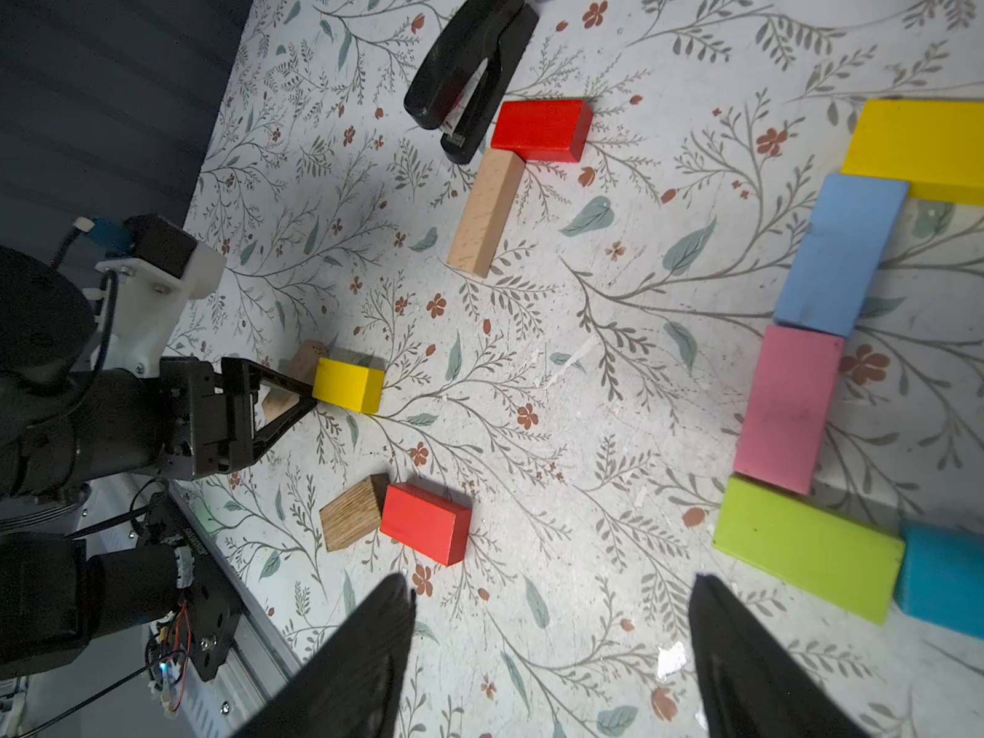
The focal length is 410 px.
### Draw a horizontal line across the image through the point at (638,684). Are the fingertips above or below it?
The fingertips appear above the point at (638,684) in the image.

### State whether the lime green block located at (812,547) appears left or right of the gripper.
Right!

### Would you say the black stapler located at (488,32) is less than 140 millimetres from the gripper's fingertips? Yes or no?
No

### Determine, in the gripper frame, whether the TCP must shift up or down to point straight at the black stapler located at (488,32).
In the gripper frame, pointing straight at the black stapler located at (488,32) requires the gripper to move up.

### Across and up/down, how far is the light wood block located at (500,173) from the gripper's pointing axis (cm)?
The sideways and vertical offset from the gripper's axis to the light wood block located at (500,173) is 3.6 centimetres to the left and 7.1 centimetres up.

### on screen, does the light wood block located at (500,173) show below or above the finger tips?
The light wood block located at (500,173) appears above the finger tips in the photo.

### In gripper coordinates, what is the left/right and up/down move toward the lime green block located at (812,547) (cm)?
It's 9.9 centimetres to the right and 4.3 centimetres down in the gripper's frame.

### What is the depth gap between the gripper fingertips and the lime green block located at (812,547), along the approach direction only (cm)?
Close to 5.2 centimetres.

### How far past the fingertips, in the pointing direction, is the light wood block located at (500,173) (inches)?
8.6 inches.

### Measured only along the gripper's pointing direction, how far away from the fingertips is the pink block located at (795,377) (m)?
Roughly 0.087 metres ahead of the tips.

